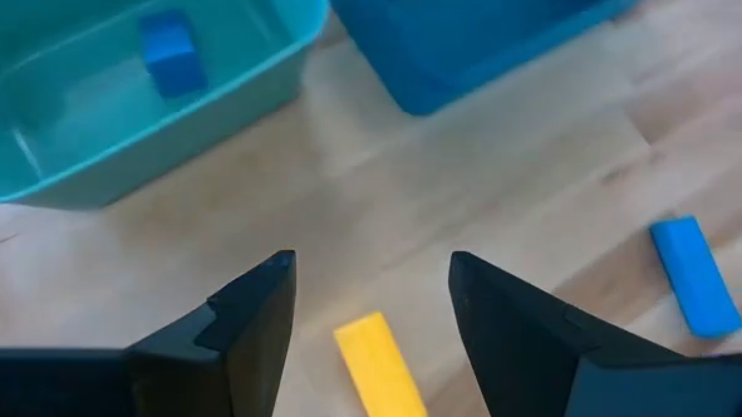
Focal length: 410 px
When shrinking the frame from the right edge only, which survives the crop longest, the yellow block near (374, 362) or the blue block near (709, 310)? the yellow block
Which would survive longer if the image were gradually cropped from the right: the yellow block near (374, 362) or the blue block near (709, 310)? the yellow block
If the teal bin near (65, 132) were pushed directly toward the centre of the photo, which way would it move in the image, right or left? right
